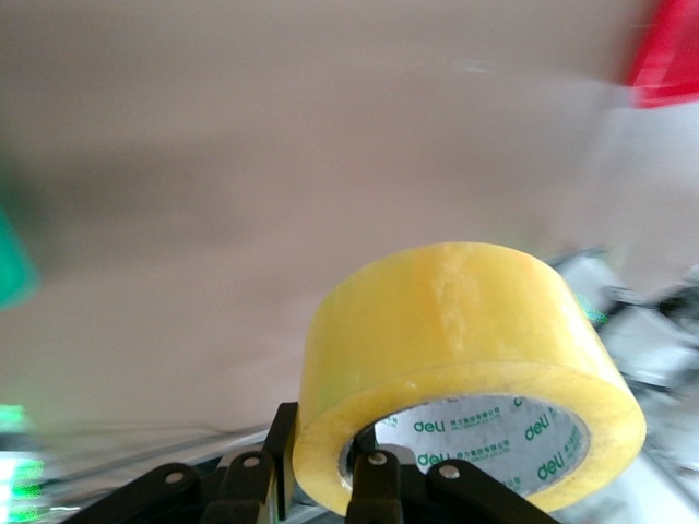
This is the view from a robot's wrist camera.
the depth at the roll seen at column 463, row 372 in mm?
=> 105
How far does the camera sit from point column 534, row 211 in mm?
=> 713
How far away does point column 411, row 228 sit from the point where this was shot in mm?
=> 608
Point column 541, row 437 and point column 428, row 137: which one is nearer to the camera?
=> point column 541, row 437
What's the z-distance of point column 216, row 453 from the camera in mm?
=> 748
Which is nearer to the camera, would you say: point column 497, row 69 or point column 459, row 364?
=> point column 459, row 364
I'm wondering how far the roll seen at column 463, row 372 is from point column 497, row 69. (in mm)
=> 499
Let me check the distance from point column 534, row 211 to point column 411, row 228. (in mm)
=> 250
